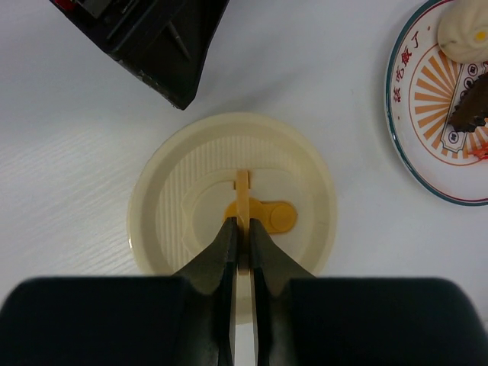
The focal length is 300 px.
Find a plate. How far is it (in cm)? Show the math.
Location: (184, 192)
Endpoints: (133, 193), (335, 193)
Apparent size = 335 - 133 = 202 px
Physical size ≈ 11.2 cm
Distance = focal length · physical size / apparent size = 300 · 11.2 / 202 = 16.6 cm
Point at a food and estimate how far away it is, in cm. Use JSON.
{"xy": [463, 27], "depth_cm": 25.2}
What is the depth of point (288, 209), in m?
0.164
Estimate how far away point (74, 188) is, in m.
0.218
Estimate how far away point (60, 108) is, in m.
0.213
